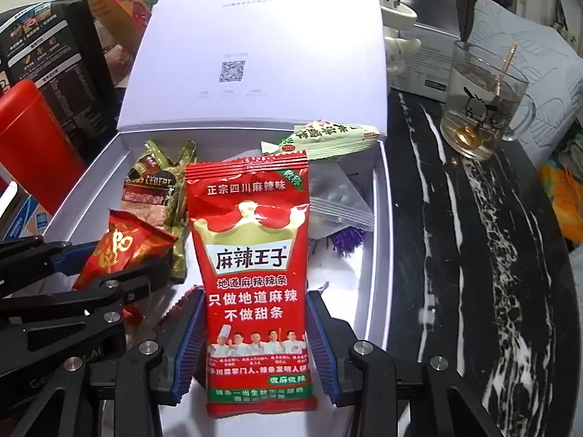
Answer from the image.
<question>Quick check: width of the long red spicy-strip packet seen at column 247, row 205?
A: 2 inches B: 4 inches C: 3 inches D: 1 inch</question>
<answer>A</answer>
